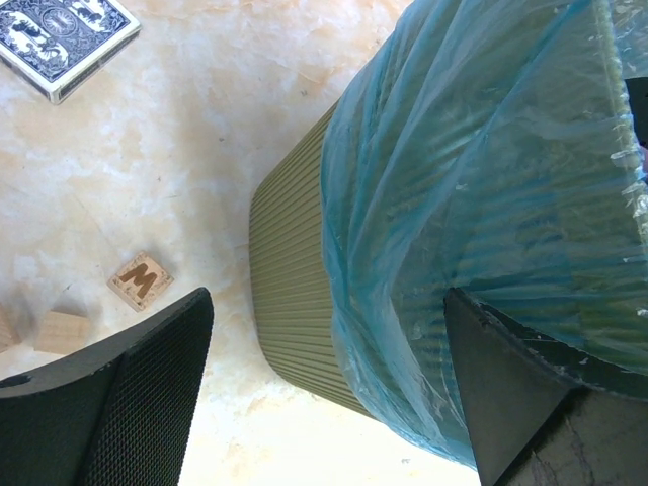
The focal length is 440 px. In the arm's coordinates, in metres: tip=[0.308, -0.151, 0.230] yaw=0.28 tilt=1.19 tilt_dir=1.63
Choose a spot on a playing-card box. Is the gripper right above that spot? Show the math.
Playing-card box: at (52, 41)
Spot straight below the gripper: (191, 331)
Error right in the picture ≈ -0.118 m
Error up in the picture ≈ 0.191 m
Picture right, in the arm's axes = (cos(yaw), sin(yaw)) = (cos(0.28), sin(0.28)) = (0.961, 0.276)
Picture up, in the arm's axes = (-sin(yaw), cos(yaw)) = (-0.276, 0.961)
Move = error right × picture right + error up × picture up = -0.118 × (0.961, 0.276) + 0.191 × (-0.276, 0.961) = (-0.166, 0.151) m
Target = tip + move = (0.308, -0.151) + (-0.166, 0.151) = (0.142, 0.000) m
Distance to move = √((-0.166)² + 0.151²) = 0.224 m
Lined up (within 0.02 m)? 0.224 ≥ 0.02, so no
